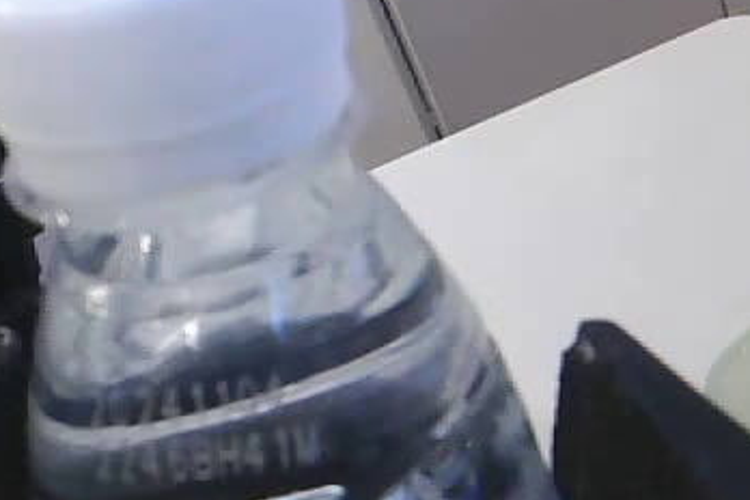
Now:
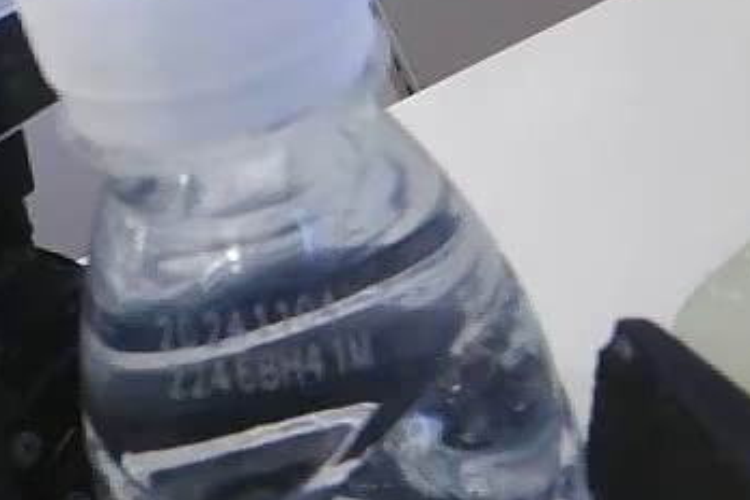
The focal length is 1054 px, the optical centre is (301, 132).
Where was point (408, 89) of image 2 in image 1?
[436, 133]
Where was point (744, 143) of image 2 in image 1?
out of view
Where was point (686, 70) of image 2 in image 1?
[721, 126]
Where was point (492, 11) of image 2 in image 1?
[522, 59]
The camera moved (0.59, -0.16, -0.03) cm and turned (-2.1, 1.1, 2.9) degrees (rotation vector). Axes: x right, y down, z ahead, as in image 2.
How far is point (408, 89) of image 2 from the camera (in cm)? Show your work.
In image 1: (436, 133)
Lens distortion: small
Without the rotation = (436, 133) rotated by (2.1, -1.1, -2.9) degrees = (414, 88)
Shift in x = 414 - 408 = 6 px, too small to triangulate
Depth: about 148.2 cm
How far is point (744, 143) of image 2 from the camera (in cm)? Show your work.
In image 1: out of view, so can't triangulate
Depth: about 60.1 cm
